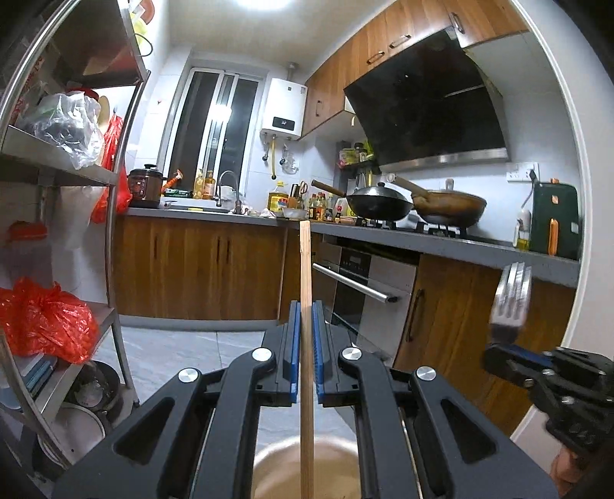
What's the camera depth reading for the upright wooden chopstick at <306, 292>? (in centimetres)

about 12.9 cm

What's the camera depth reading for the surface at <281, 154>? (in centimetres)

about 197.0 cm

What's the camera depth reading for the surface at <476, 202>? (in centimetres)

about 64.5 cm

